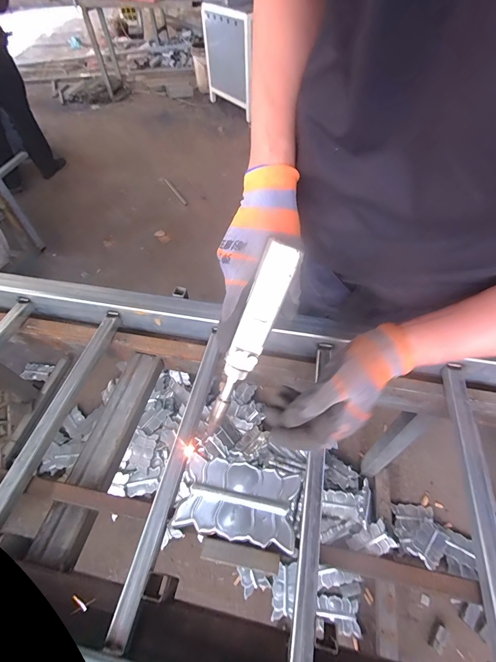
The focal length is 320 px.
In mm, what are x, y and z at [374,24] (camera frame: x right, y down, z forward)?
(73, -178, 183)

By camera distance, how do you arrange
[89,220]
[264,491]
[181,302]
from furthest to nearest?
[89,220] > [181,302] > [264,491]

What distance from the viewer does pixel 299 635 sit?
11.29 inches

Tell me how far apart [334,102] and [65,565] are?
1.808 feet

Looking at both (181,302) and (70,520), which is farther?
(181,302)

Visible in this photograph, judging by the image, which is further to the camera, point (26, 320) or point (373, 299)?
point (26, 320)

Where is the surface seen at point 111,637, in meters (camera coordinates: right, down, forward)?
(-0.125, 0.280, 0.288)

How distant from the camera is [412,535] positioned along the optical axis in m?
1.014

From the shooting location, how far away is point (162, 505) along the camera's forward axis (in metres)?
0.355

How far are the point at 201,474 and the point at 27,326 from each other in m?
0.404

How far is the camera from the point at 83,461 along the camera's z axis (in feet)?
1.395

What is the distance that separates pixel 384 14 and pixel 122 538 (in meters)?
1.370

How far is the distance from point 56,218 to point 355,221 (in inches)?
88.06

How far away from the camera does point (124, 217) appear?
2199 millimetres

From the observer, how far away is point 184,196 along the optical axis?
2.418m

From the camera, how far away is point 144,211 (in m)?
2.274

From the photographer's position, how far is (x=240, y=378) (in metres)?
0.344

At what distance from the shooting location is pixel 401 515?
3.507 ft

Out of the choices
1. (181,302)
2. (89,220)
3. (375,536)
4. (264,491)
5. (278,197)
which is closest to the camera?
(278,197)

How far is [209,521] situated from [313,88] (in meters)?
0.448

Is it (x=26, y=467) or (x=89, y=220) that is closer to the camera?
(x=26, y=467)

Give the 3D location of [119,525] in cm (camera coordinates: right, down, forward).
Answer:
(-45.5, 68.9, 111.5)

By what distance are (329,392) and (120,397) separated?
1.056ft
